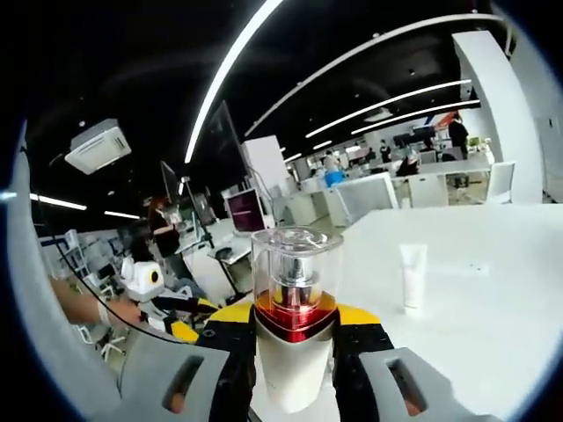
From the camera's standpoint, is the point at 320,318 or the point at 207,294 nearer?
the point at 320,318

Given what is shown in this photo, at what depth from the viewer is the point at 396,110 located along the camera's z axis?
4164 millimetres

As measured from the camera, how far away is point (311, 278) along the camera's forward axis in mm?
82

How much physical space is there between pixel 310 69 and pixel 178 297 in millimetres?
3305

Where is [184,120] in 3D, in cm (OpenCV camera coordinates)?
(-184.9, -169.3, 242.7)

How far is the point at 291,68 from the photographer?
84.46 inches

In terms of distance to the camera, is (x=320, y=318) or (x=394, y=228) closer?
(x=320, y=318)

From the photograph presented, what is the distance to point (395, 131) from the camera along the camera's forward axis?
4287 mm

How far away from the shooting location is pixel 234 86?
2.248 meters

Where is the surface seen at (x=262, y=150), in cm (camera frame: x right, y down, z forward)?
(-81.9, -186.7, 469.4)

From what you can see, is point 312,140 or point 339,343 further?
point 312,140

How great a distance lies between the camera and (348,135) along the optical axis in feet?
16.845

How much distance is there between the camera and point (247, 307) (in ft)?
0.318

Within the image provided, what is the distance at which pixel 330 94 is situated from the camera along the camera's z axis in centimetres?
325.4

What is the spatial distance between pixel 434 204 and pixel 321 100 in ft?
10.492

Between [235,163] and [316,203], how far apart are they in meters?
3.448

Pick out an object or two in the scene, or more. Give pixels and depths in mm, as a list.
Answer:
- tube [411,277]: 298 mm
- white pump bottle [292,352]: 79 mm

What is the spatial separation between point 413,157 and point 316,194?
234.2cm
